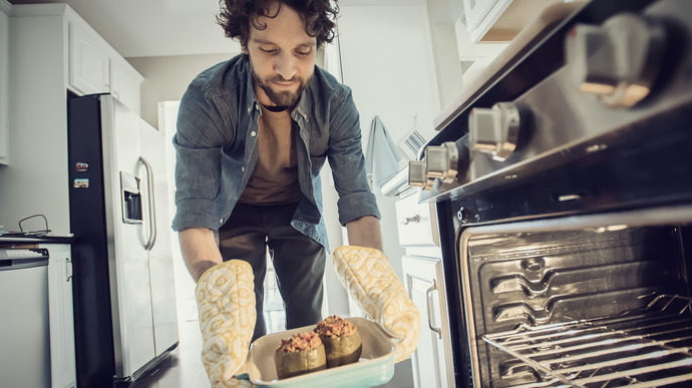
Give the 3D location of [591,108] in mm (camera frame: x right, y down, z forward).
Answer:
(201, -70, 307)

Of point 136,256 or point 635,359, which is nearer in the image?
point 635,359

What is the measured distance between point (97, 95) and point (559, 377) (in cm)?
284

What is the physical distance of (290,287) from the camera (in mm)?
1216

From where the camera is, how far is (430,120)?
2728 millimetres

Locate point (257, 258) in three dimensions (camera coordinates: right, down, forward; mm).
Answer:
(-272, 198, 1199)

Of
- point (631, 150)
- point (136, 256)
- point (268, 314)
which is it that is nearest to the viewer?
point (631, 150)

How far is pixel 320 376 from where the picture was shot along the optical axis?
0.52m

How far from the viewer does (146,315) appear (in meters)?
2.66

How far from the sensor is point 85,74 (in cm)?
300

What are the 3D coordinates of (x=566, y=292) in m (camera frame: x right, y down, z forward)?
(0.43, 0.19, 0.73)

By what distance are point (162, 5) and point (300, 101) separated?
2907mm

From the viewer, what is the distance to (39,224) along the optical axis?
2489 millimetres

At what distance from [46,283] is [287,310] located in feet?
5.26

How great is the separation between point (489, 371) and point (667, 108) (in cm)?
59

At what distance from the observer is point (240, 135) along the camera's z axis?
1153 millimetres

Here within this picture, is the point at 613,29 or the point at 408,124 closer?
the point at 613,29

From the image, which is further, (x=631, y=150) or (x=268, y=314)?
(x=268, y=314)

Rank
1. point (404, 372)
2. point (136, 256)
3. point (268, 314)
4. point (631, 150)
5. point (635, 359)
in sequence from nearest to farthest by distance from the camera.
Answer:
point (631, 150) → point (635, 359) → point (404, 372) → point (136, 256) → point (268, 314)

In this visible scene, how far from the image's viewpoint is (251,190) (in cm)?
122

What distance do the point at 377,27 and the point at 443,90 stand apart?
65 centimetres

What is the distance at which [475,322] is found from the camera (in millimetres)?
706

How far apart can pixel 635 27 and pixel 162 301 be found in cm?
326
